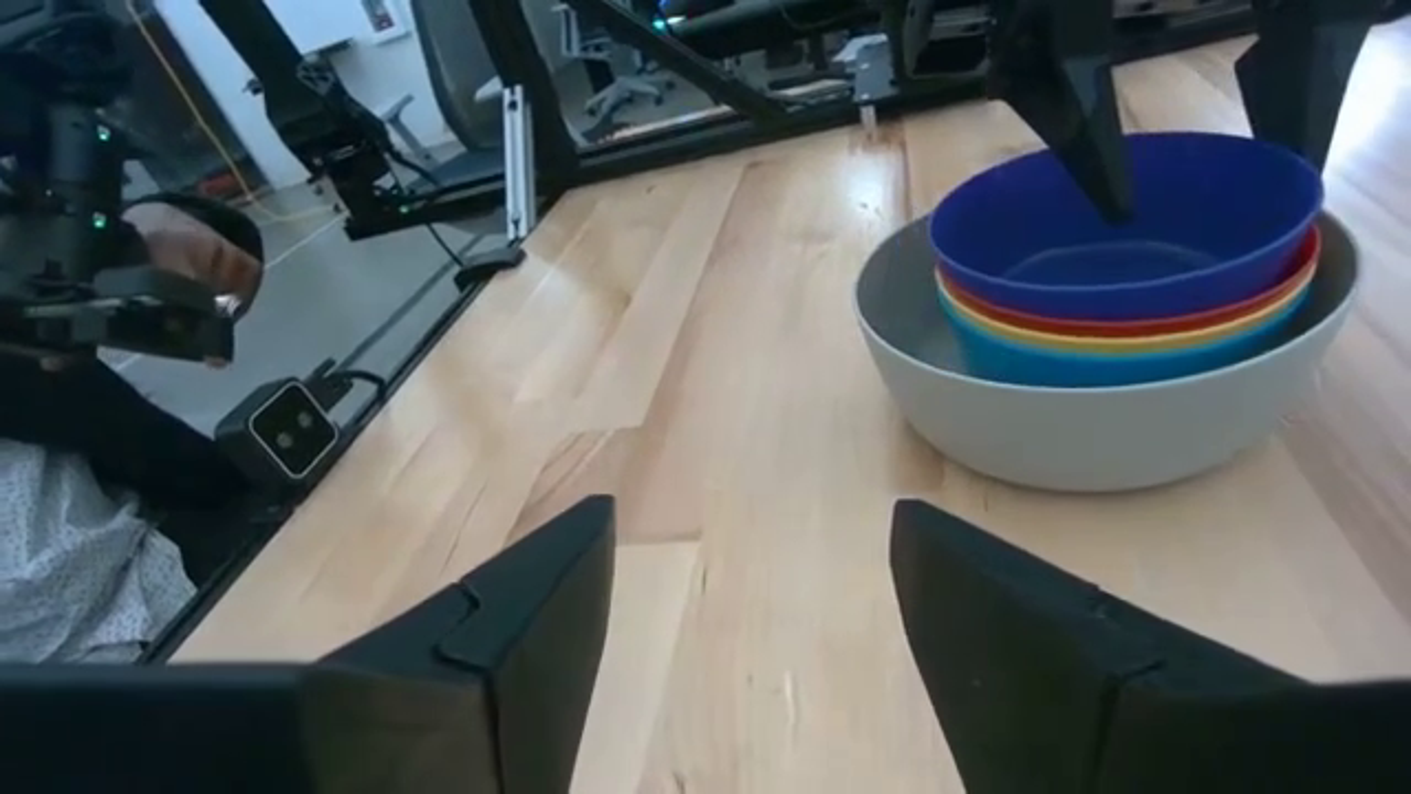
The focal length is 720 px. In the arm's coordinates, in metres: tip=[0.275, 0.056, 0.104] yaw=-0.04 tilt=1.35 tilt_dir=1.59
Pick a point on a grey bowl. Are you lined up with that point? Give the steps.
Grey bowl: pixel (1129, 437)
Where the gripper would land if lowered vertically: below the image
Error right in the image ~ 0.104 m
Error up in the image ~ 0.098 m
Image right, in the arm's axes = (cos(yaw), sin(yaw)) = (cos(-0.04), sin(-0.04)) = (0.999, -0.040)
Image up, in the arm's axes = (-sin(yaw), cos(yaw)) = (0.040, 0.999)
Move = error right * image right + error up * image up = 0.104 * (0.999, -0.040) + 0.098 * (0.040, 0.999) = (0.108, 0.094) m
Goal = tip + move = (0.275, 0.056) + (0.108, 0.094) = (0.383, 0.150) m
Distance to move = sqrt(0.108**2 + 0.094**2) = 0.143 m
Lined up (within 0.02 m)? 0.143 >= 0.02, so no
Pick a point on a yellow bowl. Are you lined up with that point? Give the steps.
Yellow bowl: pixel (1198, 338)
Where the gripper would land if lowered vertically: below the image
Error right in the image ~ 0.123 m
Error up in the image ~ 0.102 m
Image right, in the arm's axes = (cos(yaw), sin(yaw)) = (cos(-0.04), sin(-0.04)) = (0.999, -0.040)
Image up, in the arm's axes = (-sin(yaw), cos(yaw)) = (0.040, 0.999)
Move = error right * image right + error up * image up = 0.123 * (0.999, -0.040) + 0.102 * (0.040, 0.999) = (0.127, 0.097) m
Goal = tip + move = (0.275, 0.056) + (0.127, 0.097) = (0.402, 0.153) m
Distance to move = sqrt(0.127**2 + 0.097**2) = 0.160 m
Lined up (within 0.02 m)? 0.160 >= 0.02, so no
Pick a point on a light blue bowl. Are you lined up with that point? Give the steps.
Light blue bowl: pixel (1002, 360)
Where the gripper would land if lowered vertically: below the image
Error right in the image ~ 0.074 m
Error up in the image ~ 0.123 m
Image right, in the arm's axes = (cos(yaw), sin(yaw)) = (cos(-0.04), sin(-0.04)) = (0.999, -0.040)
Image up, in the arm's axes = (-sin(yaw), cos(yaw)) = (0.040, 0.999)
Move = error right * image right + error up * image up = 0.074 * (0.999, -0.040) + 0.123 * (0.040, 0.999) = (0.079, 0.120) m
Goal = tip + move = (0.275, 0.056) + (0.079, 0.120) = (0.354, 0.176) m
Distance to move = sqrt(0.079**2 + 0.120**2) = 0.144 m
Lined up (within 0.02 m)? 0.144 >= 0.02, so no
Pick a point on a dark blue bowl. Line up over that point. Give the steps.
Dark blue bowl: pixel (1226, 188)
Where the gripper would land if lowered vertically: below the image
Error right in the image ~ 0.172 m
Error up in the image ~ 0.175 m
Image right, in the arm's axes = (cos(yaw), sin(yaw)) = (cos(-0.04), sin(-0.04)) = (0.999, -0.040)
Image up, in the arm's axes = (-sin(yaw), cos(yaw)) = (0.040, 0.999)
Move = error right * image right + error up * image up = 0.172 * (0.999, -0.040) + 0.175 * (0.040, 0.999) = (0.179, 0.168) m
Goal = tip + move = (0.275, 0.056) + (0.179, 0.168) = (0.454, 0.224) m
Distance to move = sqrt(0.179**2 + 0.168**2) = 0.245 m
Lined up before the move (within 0.02 m)? 0.245 >= 0.02, so no
